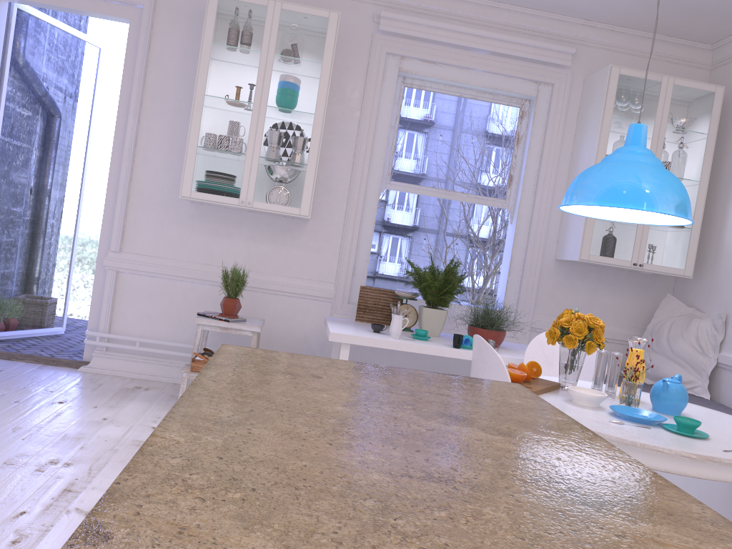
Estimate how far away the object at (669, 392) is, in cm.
252.2
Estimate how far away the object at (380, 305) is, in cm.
419.4
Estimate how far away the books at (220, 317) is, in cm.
394.7
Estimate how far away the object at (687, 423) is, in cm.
218.2
